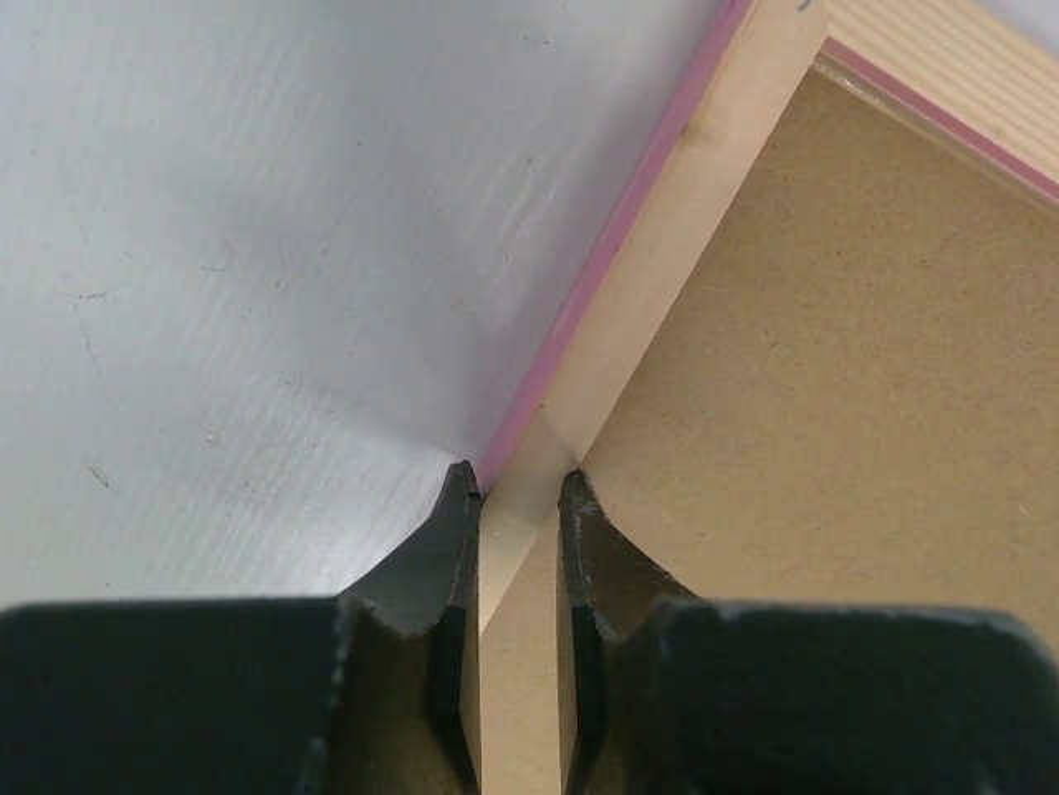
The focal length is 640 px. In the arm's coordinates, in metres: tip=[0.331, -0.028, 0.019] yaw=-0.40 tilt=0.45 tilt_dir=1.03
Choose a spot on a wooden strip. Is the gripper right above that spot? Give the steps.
Wooden strip: at (778, 40)
Spot straight below the gripper: (527, 463)
Offset right in the image: about 0.052 m
Offset up in the image: about 0.093 m
Image right, in the arm's axes = (cos(yaw), sin(yaw)) = (cos(-0.40), sin(-0.40)) = (0.921, -0.389)
Image up, in the arm's axes = (-sin(yaw), cos(yaw)) = (0.389, 0.921)
Move = offset right * image right + offset up * image up = 0.052 * (0.921, -0.389) + 0.093 * (0.389, 0.921) = (0.084, 0.065) m
Goal = tip + move = (0.331, -0.028) + (0.084, 0.065) = (0.415, 0.037) m
Distance to move = sqrt(0.084^2 + 0.065^2) = 0.106 m
Lined up (within 0.02 m)? 0.106 >= 0.02, so no
